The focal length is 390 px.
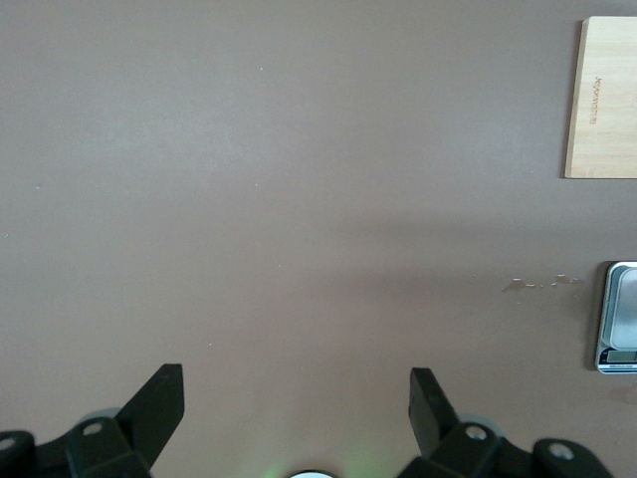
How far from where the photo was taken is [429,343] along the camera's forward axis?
68.0cm

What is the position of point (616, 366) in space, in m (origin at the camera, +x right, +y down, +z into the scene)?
(0.522, 0.219, 0.677)

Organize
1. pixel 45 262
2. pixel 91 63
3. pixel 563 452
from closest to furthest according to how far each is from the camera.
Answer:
pixel 563 452 < pixel 91 63 < pixel 45 262

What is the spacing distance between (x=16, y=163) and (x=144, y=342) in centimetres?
34.9

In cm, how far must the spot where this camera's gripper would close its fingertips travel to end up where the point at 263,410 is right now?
58.8

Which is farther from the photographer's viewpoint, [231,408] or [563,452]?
[231,408]

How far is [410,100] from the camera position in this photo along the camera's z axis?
1.985ft

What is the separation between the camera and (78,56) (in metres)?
0.577

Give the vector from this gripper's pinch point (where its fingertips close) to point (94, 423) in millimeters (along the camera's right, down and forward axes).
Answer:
(-64, -3, -39)

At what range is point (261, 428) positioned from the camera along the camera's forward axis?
27.54 inches

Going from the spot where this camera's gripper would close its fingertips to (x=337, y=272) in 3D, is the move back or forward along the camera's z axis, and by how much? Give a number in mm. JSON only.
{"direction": "forward", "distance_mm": 488}

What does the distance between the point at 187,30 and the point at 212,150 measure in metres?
0.180

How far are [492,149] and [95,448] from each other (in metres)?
0.653

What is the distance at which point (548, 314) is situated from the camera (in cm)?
67.8

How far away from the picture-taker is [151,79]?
58.7cm

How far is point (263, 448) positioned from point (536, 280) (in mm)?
576

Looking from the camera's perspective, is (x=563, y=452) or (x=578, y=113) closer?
(x=563, y=452)

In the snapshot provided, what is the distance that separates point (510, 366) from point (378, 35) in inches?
23.94

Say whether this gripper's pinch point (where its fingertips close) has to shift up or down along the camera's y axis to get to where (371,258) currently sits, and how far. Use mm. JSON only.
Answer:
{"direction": "up", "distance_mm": 37}

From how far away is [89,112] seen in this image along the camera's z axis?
59.2 cm

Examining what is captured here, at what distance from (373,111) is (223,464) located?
2.232ft

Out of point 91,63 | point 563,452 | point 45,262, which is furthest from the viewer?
point 45,262

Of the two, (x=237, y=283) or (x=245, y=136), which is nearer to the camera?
(x=245, y=136)

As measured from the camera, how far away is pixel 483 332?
680 mm

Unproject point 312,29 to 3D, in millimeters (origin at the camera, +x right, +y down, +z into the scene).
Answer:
(-15, -324, 581)

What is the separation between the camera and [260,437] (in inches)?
27.65

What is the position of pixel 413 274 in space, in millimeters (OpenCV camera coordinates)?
(156, 53, 657)
